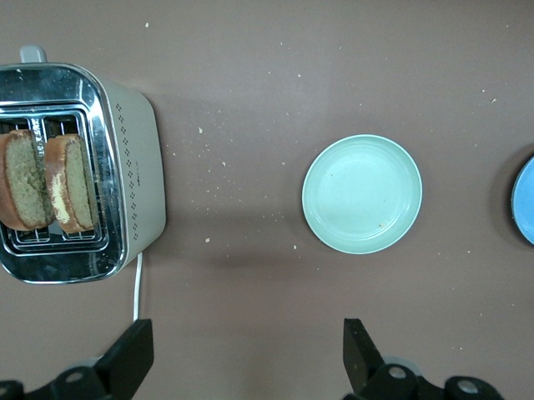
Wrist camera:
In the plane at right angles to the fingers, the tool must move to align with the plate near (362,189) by 0.166 m to the right and 0.052 m up.
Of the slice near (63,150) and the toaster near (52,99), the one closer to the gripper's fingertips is the slice.
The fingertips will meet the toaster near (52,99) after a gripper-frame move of 0.219 m to the left, 0.156 m up and 0.188 m forward.
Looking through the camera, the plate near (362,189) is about 0.543 m away.
